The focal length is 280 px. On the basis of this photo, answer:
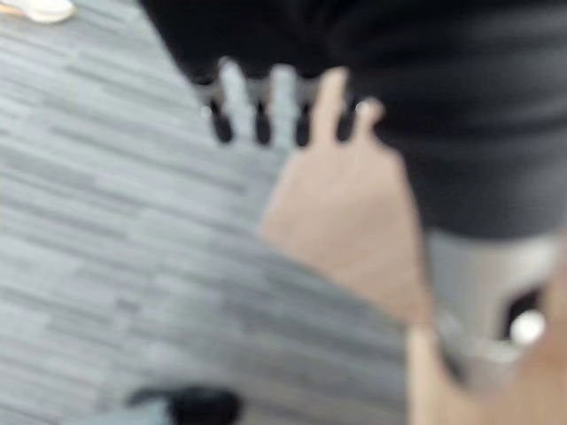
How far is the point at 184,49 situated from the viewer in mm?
86

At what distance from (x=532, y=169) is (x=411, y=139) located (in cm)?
3.9

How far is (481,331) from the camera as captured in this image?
0.383 ft

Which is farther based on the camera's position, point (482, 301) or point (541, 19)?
point (482, 301)

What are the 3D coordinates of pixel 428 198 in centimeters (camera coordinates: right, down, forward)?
(4.0, -0.9, 8.1)

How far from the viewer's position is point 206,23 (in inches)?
3.04

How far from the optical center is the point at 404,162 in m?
0.077

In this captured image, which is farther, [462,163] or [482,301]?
[482,301]

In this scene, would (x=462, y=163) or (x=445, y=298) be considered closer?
(x=462, y=163)

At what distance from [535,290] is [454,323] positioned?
0.035 metres

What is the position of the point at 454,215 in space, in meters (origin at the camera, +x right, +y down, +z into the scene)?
(0.047, -0.004, 0.079)

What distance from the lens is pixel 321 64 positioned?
0.086m

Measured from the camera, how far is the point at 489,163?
0.064 meters

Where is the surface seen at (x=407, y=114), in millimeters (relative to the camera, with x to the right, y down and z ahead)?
(28, -28, 66)

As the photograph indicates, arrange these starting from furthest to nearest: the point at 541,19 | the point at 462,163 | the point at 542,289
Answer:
1. the point at 542,289
2. the point at 462,163
3. the point at 541,19

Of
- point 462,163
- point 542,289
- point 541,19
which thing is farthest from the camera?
point 542,289

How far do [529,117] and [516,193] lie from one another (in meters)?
0.020

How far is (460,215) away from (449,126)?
0.091 feet

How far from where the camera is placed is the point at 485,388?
159 mm

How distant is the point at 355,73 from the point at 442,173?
3.3cm

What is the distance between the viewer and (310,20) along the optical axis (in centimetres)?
6.9

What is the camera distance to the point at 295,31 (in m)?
0.076

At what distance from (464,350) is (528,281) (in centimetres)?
5.8
